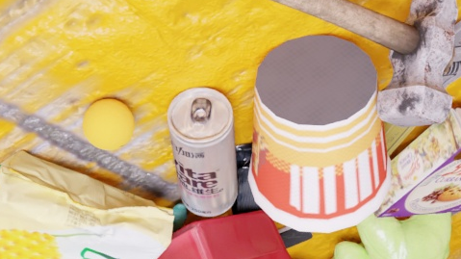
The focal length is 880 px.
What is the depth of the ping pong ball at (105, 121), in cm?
69.0
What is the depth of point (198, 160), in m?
0.734
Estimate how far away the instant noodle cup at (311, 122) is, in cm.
72.1
